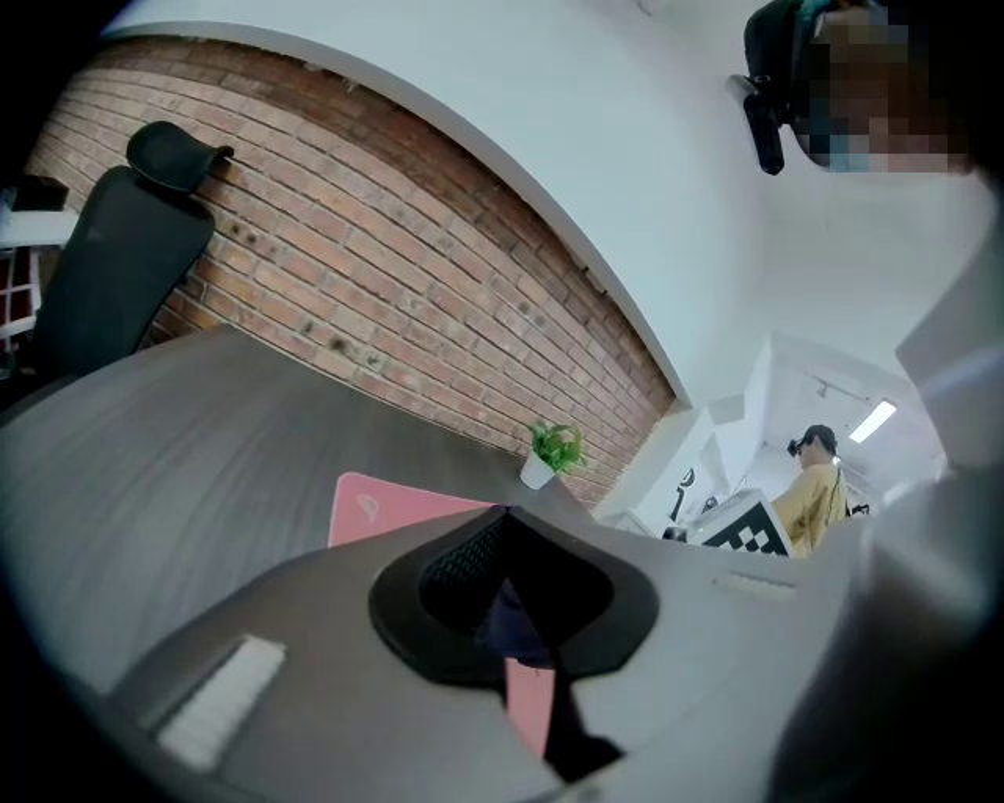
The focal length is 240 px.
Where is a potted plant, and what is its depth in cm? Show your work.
Position in the image: (556, 450)
Edges: (529, 454), (584, 461)
Span in the image = sqrt((584 - 529)**2 + (461 - 454)**2) = 55 px
Actual span ~ 16.7 cm
Distance from the camera = focal length * actual span / span in the image = 240 * 16.7 / 55 = 72.9 cm
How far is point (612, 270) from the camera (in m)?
0.597
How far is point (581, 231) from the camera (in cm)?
52.2
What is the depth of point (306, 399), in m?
0.398
